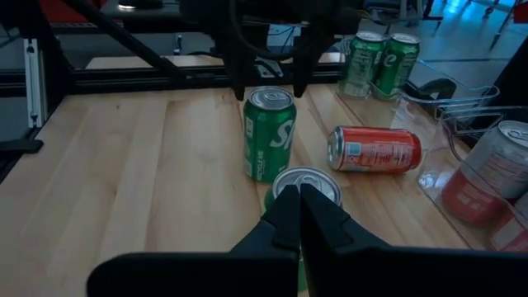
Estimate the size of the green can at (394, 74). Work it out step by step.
True size ≈ 12.6 cm
Edge pixels: (386, 99), (407, 35)
Size in the image = √((407 - 386)² + (99 - 35)²) = 67 px
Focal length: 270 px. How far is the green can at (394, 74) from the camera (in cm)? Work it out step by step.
Distance from the camera = focal length · true size / size in the image = 270 · 12.6 / 67 = 50.8 cm
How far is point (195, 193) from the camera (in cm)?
35.7
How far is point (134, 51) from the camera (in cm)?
50.1
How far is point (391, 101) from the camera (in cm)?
56.6
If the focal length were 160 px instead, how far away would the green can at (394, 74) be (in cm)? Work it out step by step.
Distance from the camera = focal length · true size / size in the image = 160 · 12.6 / 67 = 30.1 cm
